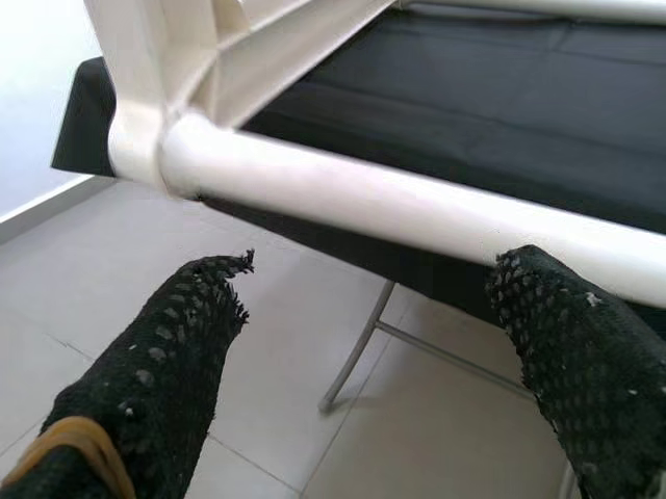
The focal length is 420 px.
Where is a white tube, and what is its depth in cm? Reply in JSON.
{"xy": [635, 252], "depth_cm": 16.2}
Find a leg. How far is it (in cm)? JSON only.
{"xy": [327, 402], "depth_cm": 84.3}
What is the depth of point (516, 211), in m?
0.176
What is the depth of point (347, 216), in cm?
19.8
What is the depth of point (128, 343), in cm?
6.6
